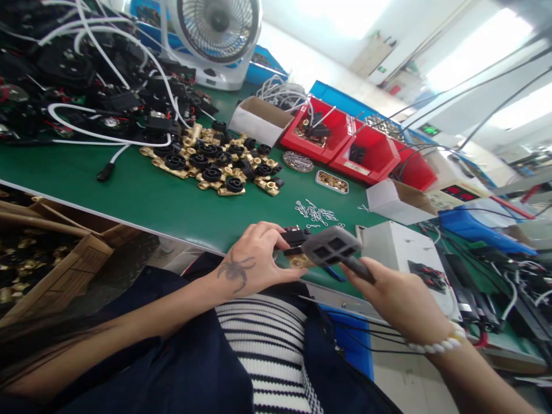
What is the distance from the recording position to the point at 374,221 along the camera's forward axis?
51.3cm

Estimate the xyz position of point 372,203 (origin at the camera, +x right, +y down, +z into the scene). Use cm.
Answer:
(26.5, -1.1, 54.8)

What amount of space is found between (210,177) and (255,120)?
10.16 inches

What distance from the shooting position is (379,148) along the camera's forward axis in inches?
26.07

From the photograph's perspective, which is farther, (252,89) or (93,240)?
(252,89)

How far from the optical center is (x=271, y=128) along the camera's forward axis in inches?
18.12

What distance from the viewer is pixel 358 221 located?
0.479 metres

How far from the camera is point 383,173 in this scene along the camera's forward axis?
0.575 m

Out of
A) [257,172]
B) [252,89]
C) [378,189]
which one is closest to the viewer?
[257,172]

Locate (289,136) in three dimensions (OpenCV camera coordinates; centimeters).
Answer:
(3.0, -24.6, 50.0)

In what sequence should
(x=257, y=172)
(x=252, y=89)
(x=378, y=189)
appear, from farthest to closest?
(x=252, y=89) > (x=378, y=189) > (x=257, y=172)

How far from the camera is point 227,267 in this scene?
7.78 inches

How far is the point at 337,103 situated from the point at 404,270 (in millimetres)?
1047

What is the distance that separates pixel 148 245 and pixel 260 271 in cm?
68.8

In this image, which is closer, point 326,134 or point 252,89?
point 326,134

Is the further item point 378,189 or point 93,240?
point 378,189

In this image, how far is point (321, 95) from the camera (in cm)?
95.2

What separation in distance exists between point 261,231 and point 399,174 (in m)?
0.672

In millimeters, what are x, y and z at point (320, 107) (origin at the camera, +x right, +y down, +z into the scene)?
(130, -409, 605)

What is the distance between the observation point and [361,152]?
70.8 centimetres

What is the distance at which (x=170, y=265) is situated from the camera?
45.2 cm

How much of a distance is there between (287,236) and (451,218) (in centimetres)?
66.5

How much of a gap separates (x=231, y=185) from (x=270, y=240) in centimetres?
16.0
